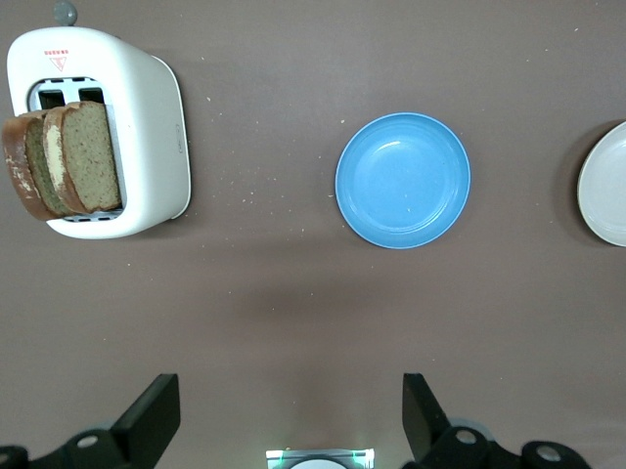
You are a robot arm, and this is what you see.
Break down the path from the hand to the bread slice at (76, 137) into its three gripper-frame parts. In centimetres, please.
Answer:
Left 21.5 centimeters, up 14.1 centimeters, forward 20.1 centimeters
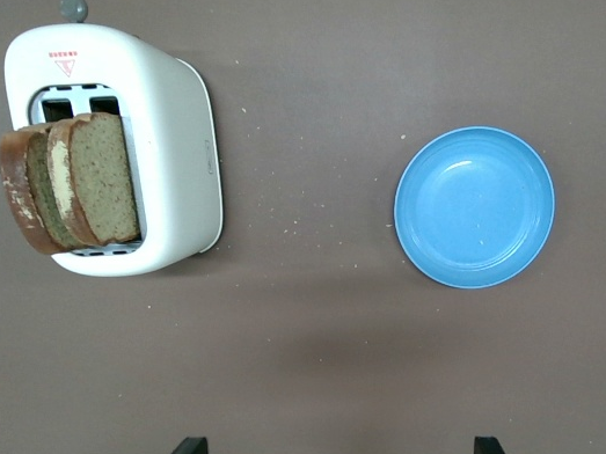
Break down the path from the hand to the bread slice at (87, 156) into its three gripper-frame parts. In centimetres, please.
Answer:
Left 21.5 centimeters, up 14.1 centimeters, forward 20.1 centimeters
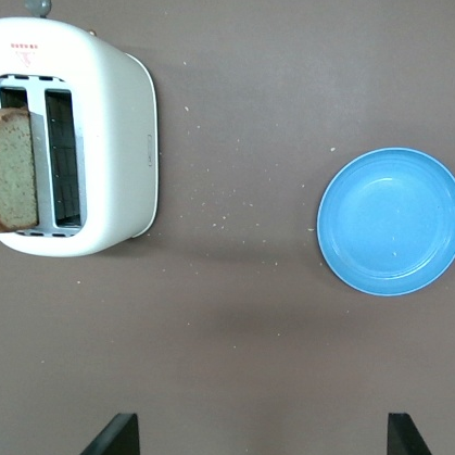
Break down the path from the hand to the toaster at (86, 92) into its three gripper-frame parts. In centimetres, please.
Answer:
Left 18.0 centimeters, up 20.0 centimeters, forward 24.1 centimeters
